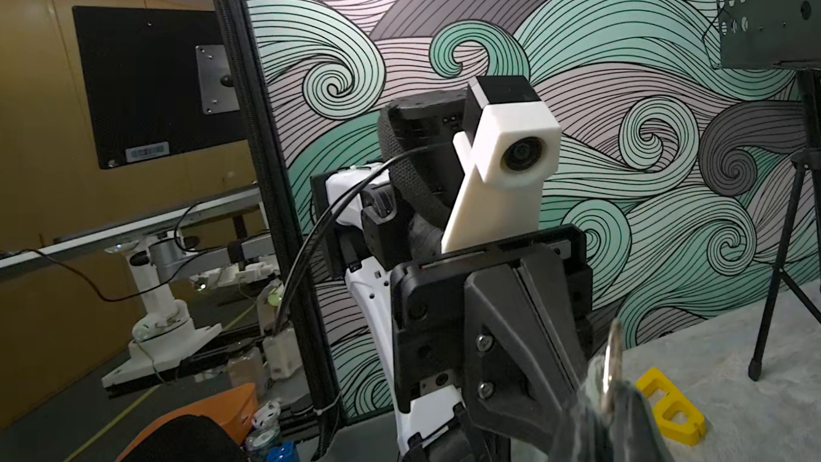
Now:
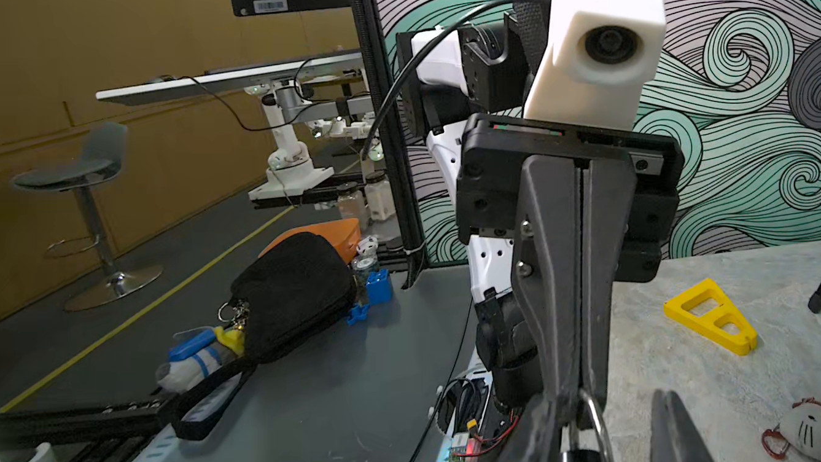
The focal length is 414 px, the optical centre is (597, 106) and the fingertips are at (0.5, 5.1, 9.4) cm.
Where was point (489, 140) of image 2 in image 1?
[425, 277]
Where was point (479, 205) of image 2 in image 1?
[423, 352]
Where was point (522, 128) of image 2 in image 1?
[447, 259]
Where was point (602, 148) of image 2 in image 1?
[522, 249]
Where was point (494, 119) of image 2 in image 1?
[421, 262]
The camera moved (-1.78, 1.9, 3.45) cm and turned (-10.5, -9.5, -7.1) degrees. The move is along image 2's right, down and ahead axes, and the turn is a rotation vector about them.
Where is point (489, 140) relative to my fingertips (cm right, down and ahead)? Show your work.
In image 1: (425, 277)
Lens distortion: small, but non-square pixels can throw off triangulation
Depth ≈ 17.1 cm
Right of the camera = (x - centre x) × depth / focal length = (489 - 597) × 17.1 / 414 = -4.5 cm
Down from the camera = (y - centre y) × depth / focal length = (140 - 106) × 17.1 / 414 = 1.4 cm
Offset = (right, down, depth) - fingertips = (-4.5, 1.4, 17.1) - (0.5, 5.1, 9.4) = (-5.0, -3.7, 7.7) cm
Is that point where the fingertips would close? no
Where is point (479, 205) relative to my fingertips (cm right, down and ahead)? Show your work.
In image 1: (423, 352)
Lens distortion: small, but non-square pixels can throw off triangulation
Depth ≈ 18.8 cm
Right of the camera ≈ -5.4 cm
Down from the camera ≈ 4.2 cm
Offset = (right, down, depth) - fingertips = (-5.4, 4.2, 18.8) - (0.5, 5.1, 9.4) = (-5.9, -0.9, 9.4) cm
Is that point where the fingertips would close? no
